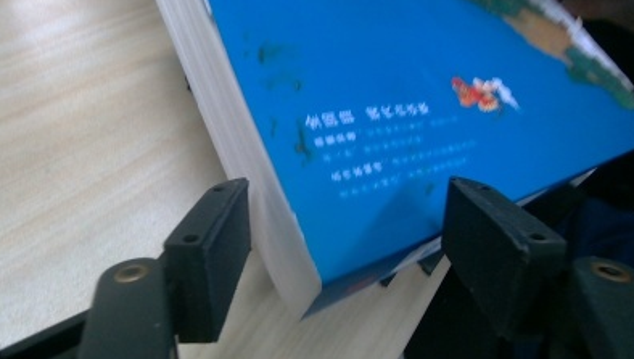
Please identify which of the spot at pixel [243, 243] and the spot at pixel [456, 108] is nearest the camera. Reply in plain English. The spot at pixel [243, 243] is nearer.
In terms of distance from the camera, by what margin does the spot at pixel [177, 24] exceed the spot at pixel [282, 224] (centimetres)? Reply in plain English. Estimated 3.9 centimeters.
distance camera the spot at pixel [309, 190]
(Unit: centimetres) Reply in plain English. Depth: 10.7 centimeters.
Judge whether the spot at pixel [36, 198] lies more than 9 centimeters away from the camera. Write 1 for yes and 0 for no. 1
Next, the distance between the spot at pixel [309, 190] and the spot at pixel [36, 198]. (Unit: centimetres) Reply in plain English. I'd say 11.3 centimeters.
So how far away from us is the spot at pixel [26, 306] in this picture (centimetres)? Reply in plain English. 11.9 centimeters, roughly.
